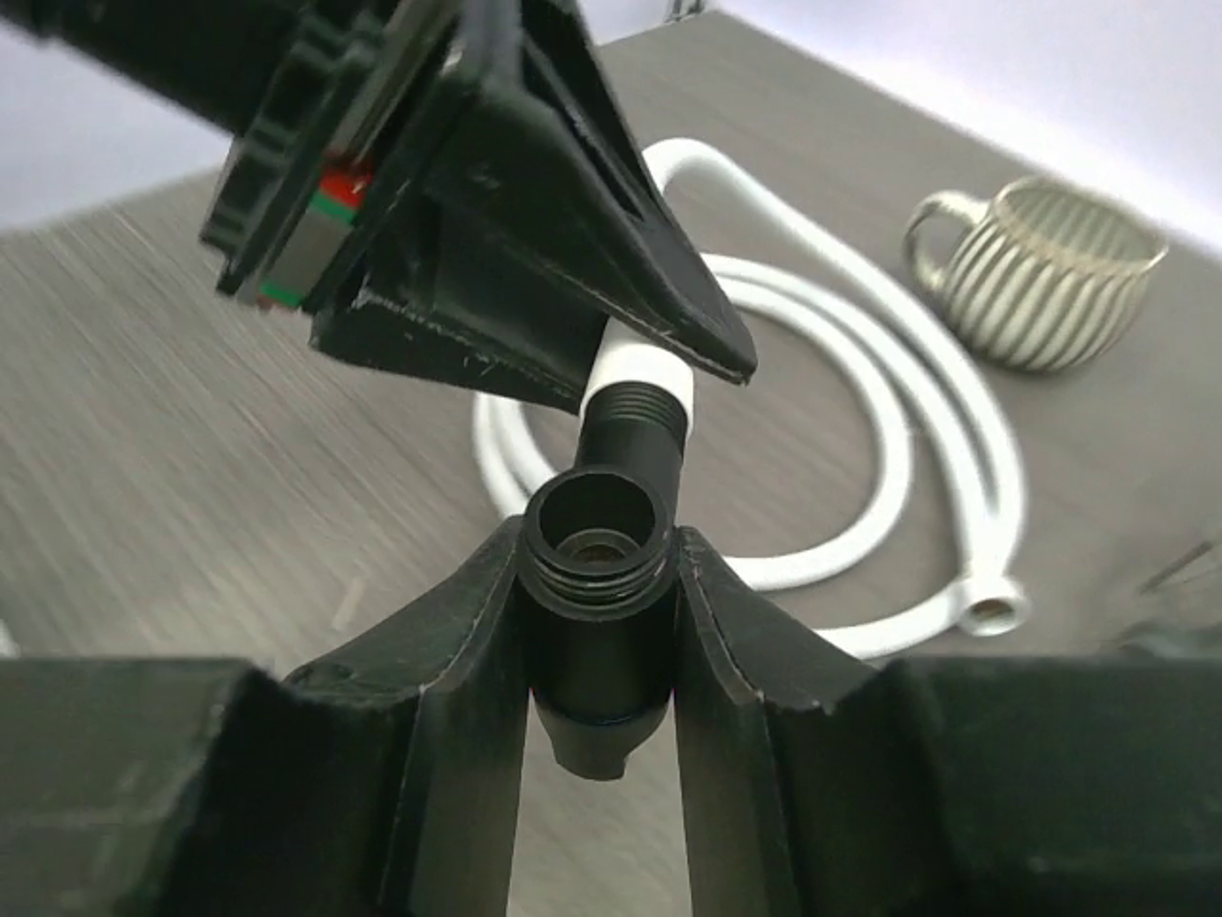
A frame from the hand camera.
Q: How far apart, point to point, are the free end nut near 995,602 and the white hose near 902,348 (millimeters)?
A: 161
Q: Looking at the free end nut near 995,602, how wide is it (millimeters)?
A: 29
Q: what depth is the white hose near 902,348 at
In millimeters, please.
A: 409
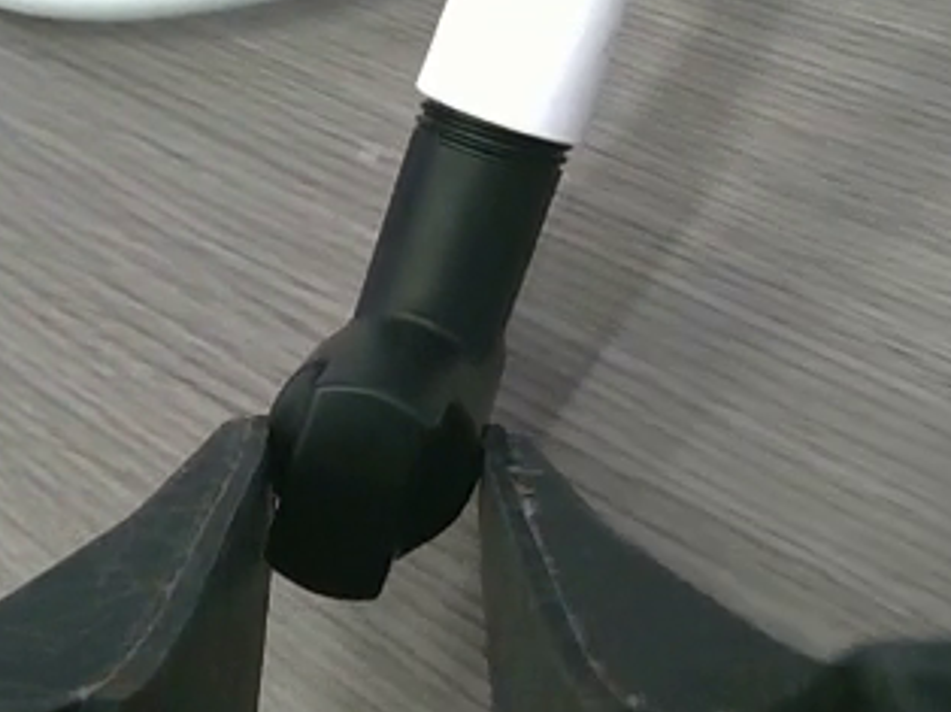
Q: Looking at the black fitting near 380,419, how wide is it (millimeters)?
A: 22
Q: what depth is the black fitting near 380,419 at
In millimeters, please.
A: 131
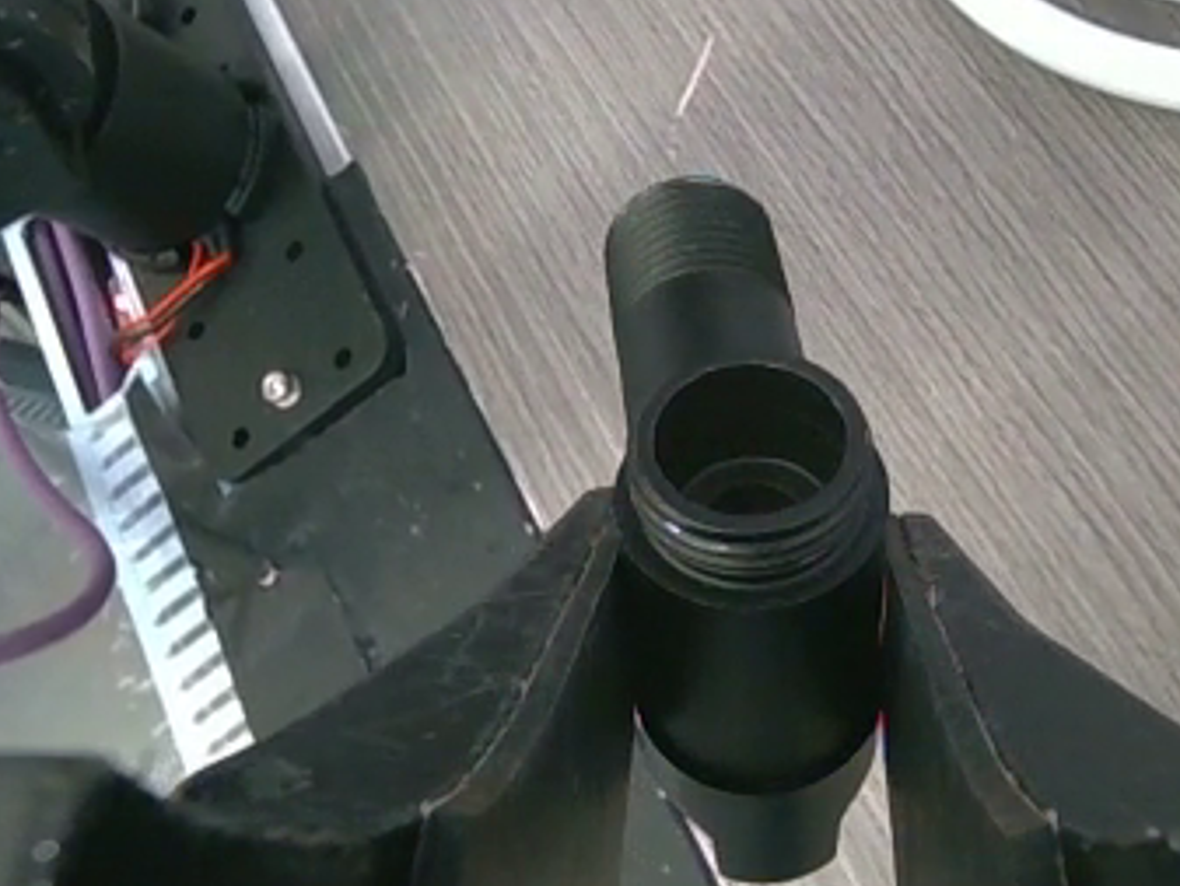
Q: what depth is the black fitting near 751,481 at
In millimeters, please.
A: 132
